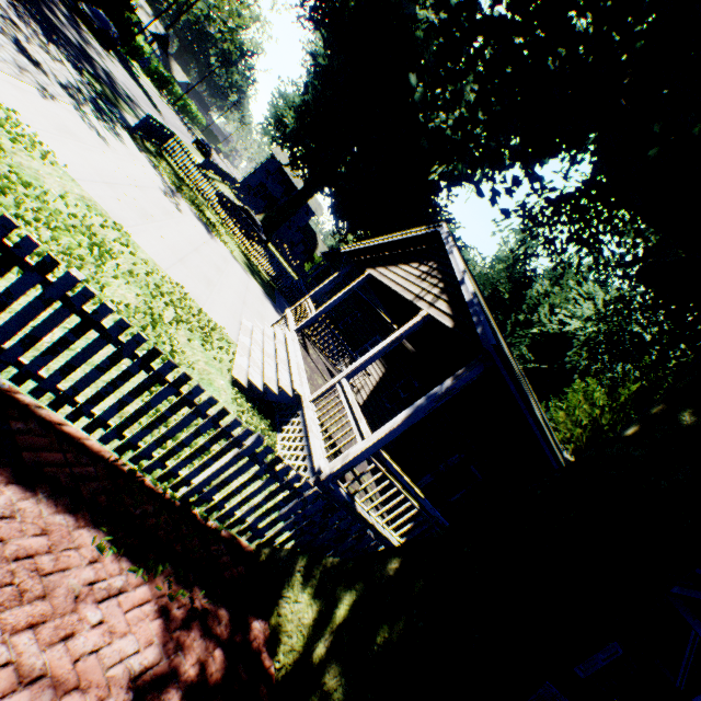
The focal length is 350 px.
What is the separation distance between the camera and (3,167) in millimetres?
5703

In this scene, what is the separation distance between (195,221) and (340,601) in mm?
16049

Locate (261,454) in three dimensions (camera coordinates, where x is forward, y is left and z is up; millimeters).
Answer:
(4309, 1097, -1272)

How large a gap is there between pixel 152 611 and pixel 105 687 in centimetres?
64

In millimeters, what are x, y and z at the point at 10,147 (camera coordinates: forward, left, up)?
(6273, 6087, 3637)

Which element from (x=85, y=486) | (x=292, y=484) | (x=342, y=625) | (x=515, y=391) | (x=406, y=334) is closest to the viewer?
(x=85, y=486)

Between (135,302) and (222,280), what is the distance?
270 inches

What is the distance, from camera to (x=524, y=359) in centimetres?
4012

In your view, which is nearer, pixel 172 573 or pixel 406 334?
pixel 172 573

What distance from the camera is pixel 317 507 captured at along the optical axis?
191 inches

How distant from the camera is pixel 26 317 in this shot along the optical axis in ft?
10.5

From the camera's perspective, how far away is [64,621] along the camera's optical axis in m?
2.60

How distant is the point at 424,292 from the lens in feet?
28.9

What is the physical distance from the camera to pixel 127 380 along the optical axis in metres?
3.61

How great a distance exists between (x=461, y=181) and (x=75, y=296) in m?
5.16

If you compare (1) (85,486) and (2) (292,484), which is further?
(2) (292,484)

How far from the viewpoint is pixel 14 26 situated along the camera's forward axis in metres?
11.0

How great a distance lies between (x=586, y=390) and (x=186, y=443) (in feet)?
60.8

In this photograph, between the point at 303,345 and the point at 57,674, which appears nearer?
the point at 57,674

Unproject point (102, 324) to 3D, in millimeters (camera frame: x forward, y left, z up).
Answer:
(3385, 2396, 249)

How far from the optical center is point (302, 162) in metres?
41.2

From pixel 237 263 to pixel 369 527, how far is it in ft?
49.3

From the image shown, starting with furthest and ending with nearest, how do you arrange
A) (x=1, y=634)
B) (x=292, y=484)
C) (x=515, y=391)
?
1. (x=515, y=391)
2. (x=292, y=484)
3. (x=1, y=634)
